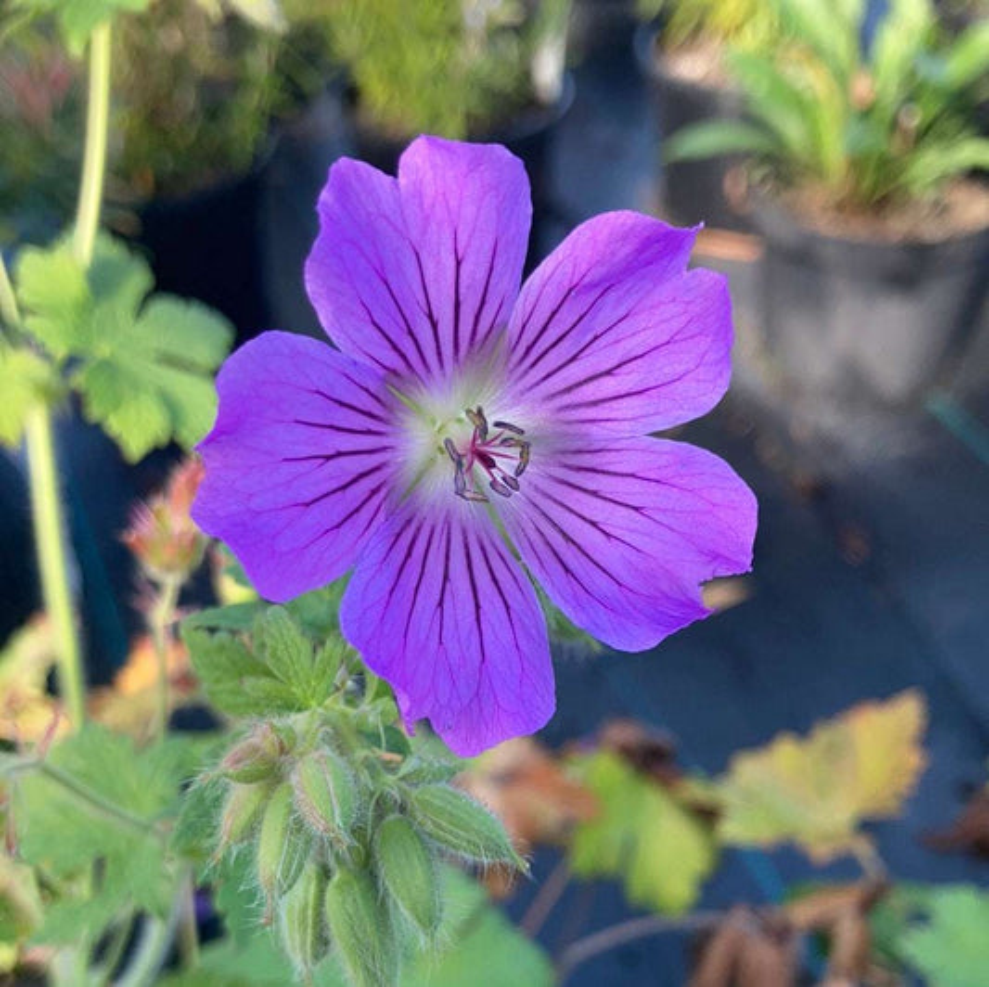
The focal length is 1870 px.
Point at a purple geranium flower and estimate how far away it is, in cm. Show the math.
Pixel: (479, 438)
Endpoints: (457, 143), (501, 739)
Size in pixels = √((501 − 457)² + (739 − 143)²) = 598 px
Physical size ≈ 4.2 cm
Distance = focal length × physical size ÷ size in pixels = 1870 × 4.2 ÷ 598 = 13.1 cm
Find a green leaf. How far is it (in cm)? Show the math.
Pixel: (125, 344)
Endpoints: (36, 251), (205, 431)
Size in pixels = √((205 − 36)² + (431 − 251)²) = 247 px
Physical size ≈ 2.3 cm
Distance = focal length × physical size ÷ size in pixels = 1870 × 2.3 ÷ 247 = 17.4 cm
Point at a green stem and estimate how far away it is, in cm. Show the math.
Pixel: (54, 557)
Endpoints: (36, 405), (77, 728)
Size in pixels = √((77 − 36)² + (728 − 405)²) = 326 px
Physical size ≈ 3.1 cm
Distance = focal length × physical size ÷ size in pixels = 1870 × 3.1 ÷ 326 = 17.8 cm
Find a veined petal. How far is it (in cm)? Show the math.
Pixel: (295, 462)
Endpoints: (282, 600), (307, 338)
Size in pixels = √((307 − 282)² + (600 − 338)²) = 263 px
Physical size ≈ 1.7 cm
Distance = focal length × physical size ÷ size in pixels = 1870 × 1.7 ÷ 263 = 12.1 cm
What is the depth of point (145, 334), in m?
0.18
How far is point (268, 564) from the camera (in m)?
0.12
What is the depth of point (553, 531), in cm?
13.9
